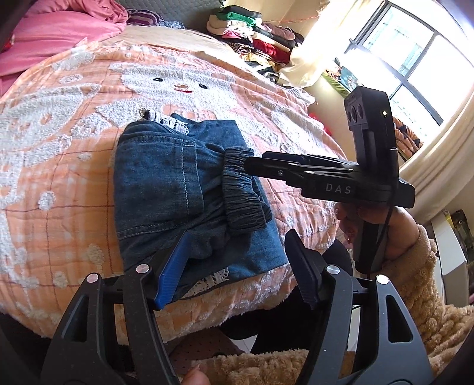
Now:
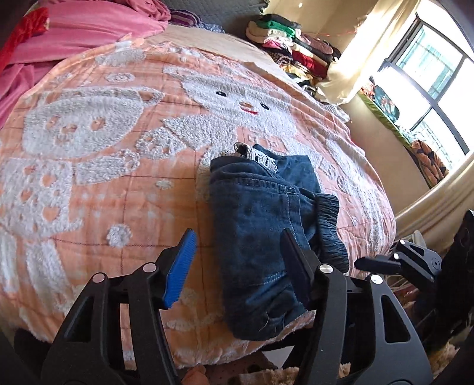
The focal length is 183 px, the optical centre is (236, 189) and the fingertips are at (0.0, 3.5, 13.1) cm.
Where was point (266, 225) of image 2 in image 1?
[153, 175]
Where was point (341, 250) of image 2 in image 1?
[250, 200]
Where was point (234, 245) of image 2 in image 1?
[119, 195]
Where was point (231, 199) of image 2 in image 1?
[124, 155]
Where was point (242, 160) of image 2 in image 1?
[142, 122]
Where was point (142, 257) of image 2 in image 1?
[60, 216]
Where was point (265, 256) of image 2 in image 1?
[150, 205]
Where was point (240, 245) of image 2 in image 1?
[124, 196]
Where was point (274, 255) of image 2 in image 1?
[158, 204]
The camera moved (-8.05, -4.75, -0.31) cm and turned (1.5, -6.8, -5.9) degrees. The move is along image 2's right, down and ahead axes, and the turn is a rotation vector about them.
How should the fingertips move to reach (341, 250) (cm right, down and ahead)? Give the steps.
Match in image 1: (250, 200)
Lens distortion: too large to triangulate
Depth ≈ 16.5 cm
Right of the camera ≈ 11.3 cm
Down from the camera ≈ 6.5 cm
Offset = (right, down, depth) - fingertips = (11.3, 6.5, 16.5) - (0.0, 3.5, 13.1) = (11.3, 3.0, 3.4) cm
Would closing now pinch that exact spot? no
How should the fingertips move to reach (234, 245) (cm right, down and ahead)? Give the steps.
Match in image 1: (119, 195)
Lens distortion: too large to triangulate
Depth ≈ 14.8 cm
Right of the camera ≈ -0.2 cm
Down from the camera ≈ 4.7 cm
Offset = (right, down, depth) - fingertips = (-0.2, 4.7, 14.8) - (0.0, 3.5, 13.1) = (-0.2, 1.2, 1.7) cm
Would closing now pinch that exact spot? maybe
